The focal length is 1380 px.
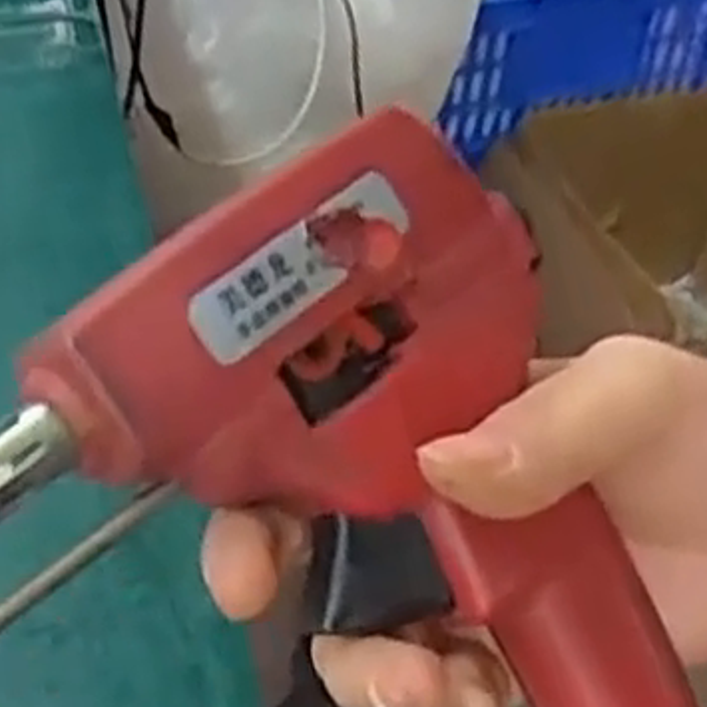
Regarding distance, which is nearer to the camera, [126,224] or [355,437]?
[355,437]

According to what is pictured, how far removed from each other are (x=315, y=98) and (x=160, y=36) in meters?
0.12

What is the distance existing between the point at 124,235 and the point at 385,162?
9.51 inches

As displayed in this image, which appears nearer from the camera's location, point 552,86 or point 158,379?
point 158,379

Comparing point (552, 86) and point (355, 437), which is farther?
point (552, 86)

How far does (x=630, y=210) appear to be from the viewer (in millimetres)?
1416

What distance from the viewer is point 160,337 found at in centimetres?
21.5

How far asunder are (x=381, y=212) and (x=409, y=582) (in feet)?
0.21

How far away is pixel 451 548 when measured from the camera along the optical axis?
242mm

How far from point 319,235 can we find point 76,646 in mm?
162

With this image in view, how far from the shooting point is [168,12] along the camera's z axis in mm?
847

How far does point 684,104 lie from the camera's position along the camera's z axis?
1369 millimetres

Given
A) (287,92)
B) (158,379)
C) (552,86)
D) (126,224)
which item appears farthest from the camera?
(552,86)

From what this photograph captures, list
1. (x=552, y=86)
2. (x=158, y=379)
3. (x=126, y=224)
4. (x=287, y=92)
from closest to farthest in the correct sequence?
(x=158, y=379) < (x=126, y=224) < (x=287, y=92) < (x=552, y=86)

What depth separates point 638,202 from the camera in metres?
1.42

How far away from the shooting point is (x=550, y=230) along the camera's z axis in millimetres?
1382

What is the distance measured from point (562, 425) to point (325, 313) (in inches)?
1.74

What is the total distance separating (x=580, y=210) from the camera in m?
1.38

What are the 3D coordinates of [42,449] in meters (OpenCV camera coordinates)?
(-0.048, 0.015, 0.211)

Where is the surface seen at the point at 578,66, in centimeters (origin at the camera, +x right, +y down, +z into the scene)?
(20.9, -26.6, 135.6)

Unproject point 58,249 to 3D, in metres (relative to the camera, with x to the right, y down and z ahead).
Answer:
(-0.099, -0.034, 0.462)

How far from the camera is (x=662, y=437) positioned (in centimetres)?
24.9
